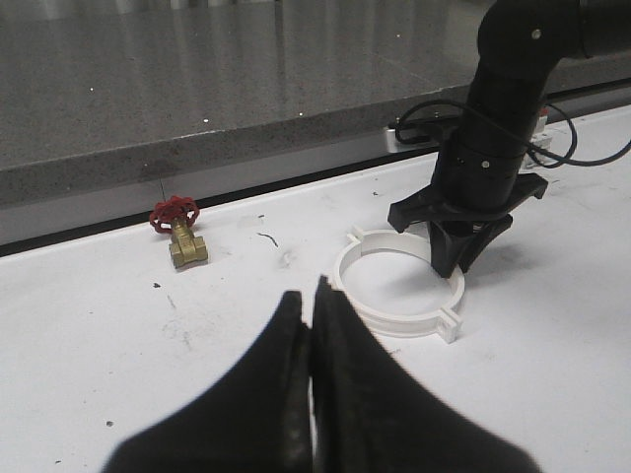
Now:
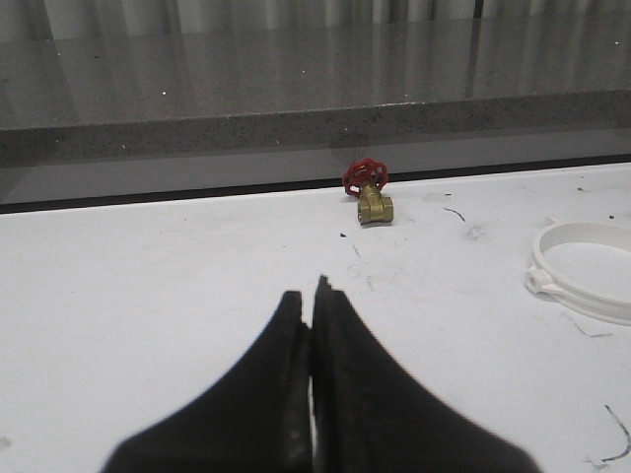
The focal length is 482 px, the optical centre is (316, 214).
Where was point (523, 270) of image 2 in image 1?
hidden
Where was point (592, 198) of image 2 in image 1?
[384, 202]
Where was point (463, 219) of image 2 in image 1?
[276, 244]
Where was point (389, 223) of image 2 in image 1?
[205, 261]
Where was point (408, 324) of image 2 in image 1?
hidden
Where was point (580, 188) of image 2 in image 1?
[375, 192]
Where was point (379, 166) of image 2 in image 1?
[187, 203]
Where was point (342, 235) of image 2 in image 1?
[156, 284]
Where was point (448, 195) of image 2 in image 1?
[261, 217]
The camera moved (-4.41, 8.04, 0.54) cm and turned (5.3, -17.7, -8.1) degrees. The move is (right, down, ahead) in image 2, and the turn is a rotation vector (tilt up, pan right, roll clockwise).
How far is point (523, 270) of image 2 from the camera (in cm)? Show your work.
Same point in image 1: hidden, so can't triangulate
Estimated depth ≈ 42.3 cm
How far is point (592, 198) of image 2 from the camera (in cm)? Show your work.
Same point in image 1: (384, 202)
Lens distortion: small
With the camera's turn undone = (384, 202) rotated by (-5.3, 17.7, 8.1) degrees = (546, 270)
Disparity in y = 270 - 198 = 72 px
Pixels from centre = 270 - 214 = 56 px
Depth = (focal length * move down - pixels from centre * move ahead) / disparity = (482 * 8.04 - 56 * 0.54) / 72 = (3875.28 - 30.24) / 72 = 3845.04 / 72 = 53.4 cm
